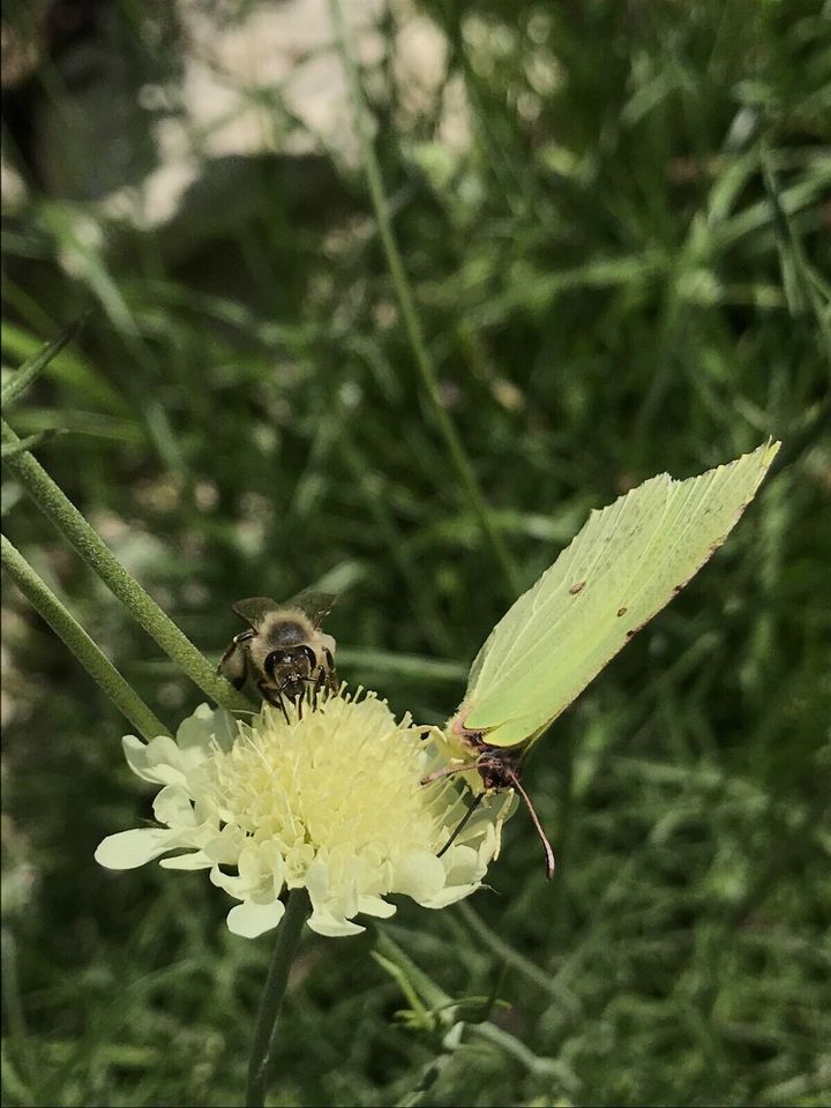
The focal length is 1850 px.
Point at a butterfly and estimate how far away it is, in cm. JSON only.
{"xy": [590, 616], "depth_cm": 12.1}
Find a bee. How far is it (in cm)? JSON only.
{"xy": [283, 649], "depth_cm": 12.5}
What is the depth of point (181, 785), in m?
0.121
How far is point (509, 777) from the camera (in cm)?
12.1
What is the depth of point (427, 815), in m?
0.124
